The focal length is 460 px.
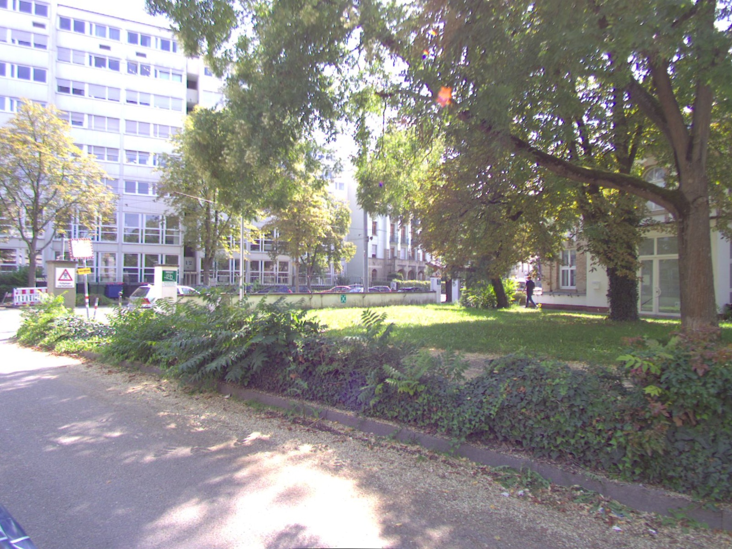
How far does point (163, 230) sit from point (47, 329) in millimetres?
36494

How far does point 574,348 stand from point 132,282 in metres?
42.4

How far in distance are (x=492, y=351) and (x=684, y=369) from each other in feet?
9.00

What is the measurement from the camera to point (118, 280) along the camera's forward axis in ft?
136

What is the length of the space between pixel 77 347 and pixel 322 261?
45.3 metres

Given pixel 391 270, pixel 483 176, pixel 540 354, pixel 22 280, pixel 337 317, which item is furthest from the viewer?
pixel 391 270

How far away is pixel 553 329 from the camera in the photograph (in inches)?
464

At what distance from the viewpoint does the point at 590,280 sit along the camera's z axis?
2223 cm

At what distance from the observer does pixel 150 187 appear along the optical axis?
4285 cm

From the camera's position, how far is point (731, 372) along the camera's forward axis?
241 inches

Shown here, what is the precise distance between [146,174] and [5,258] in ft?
47.4

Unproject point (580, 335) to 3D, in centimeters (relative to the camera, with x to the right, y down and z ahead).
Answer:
(441, 122, 965)

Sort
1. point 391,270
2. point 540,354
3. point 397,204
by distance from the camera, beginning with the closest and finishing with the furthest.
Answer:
1. point 540,354
2. point 397,204
3. point 391,270

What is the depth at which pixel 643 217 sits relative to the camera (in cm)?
1249

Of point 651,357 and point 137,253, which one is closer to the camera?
point 651,357

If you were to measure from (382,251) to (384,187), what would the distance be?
5767cm

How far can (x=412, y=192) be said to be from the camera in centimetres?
1433

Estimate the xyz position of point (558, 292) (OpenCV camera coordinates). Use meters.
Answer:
(10.88, 0.95, 26.44)

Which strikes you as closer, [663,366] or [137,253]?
[663,366]

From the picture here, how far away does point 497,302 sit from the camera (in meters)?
23.3

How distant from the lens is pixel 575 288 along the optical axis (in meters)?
25.8

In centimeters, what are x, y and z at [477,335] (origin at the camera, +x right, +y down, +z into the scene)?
(242, 129, 1006)

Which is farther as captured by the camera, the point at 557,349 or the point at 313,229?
the point at 313,229
